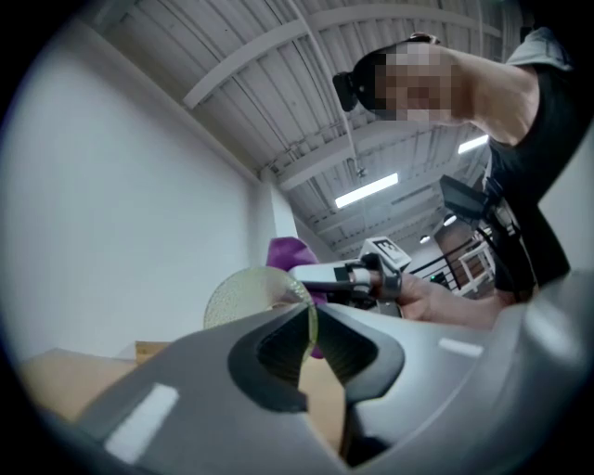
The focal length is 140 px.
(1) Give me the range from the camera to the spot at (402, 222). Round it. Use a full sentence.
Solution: From the viewpoint of this photo, the spot at (402, 222) is 3.6 m away.
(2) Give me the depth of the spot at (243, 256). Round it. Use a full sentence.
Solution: The spot at (243, 256) appears at a camera distance of 1.2 m.
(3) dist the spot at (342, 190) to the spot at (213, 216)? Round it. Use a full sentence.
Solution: The straight-line distance between the spot at (342, 190) and the spot at (213, 216) is 2.5 m.
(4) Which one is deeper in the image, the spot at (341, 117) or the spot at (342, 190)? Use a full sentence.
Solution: Of the spot at (342, 190) and the spot at (341, 117), the camera is farther from the spot at (342, 190).
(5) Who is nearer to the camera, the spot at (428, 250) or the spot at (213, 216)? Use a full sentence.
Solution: Out of the spot at (428, 250) and the spot at (213, 216), closest to the camera is the spot at (213, 216).
